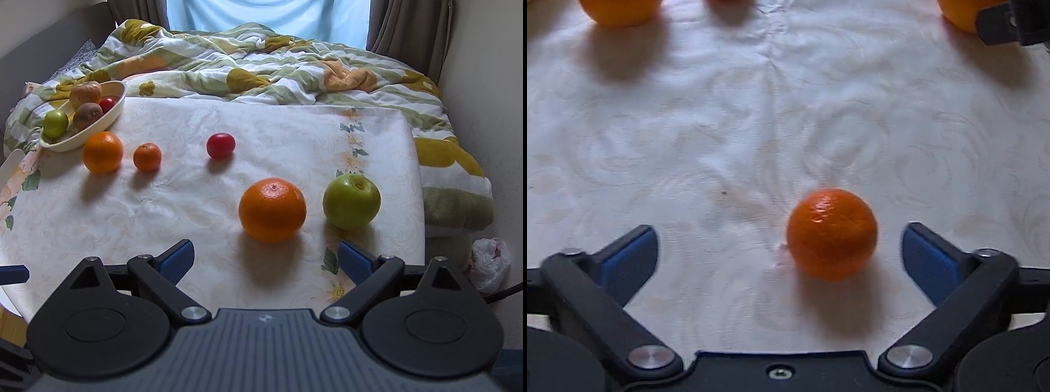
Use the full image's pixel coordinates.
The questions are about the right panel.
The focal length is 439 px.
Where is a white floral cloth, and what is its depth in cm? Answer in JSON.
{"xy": [722, 103], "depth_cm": 22.7}
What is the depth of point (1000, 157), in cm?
21.0
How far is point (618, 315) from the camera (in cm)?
7.1
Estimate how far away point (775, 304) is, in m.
0.169
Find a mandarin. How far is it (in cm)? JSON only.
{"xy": [832, 233], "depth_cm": 15.8}
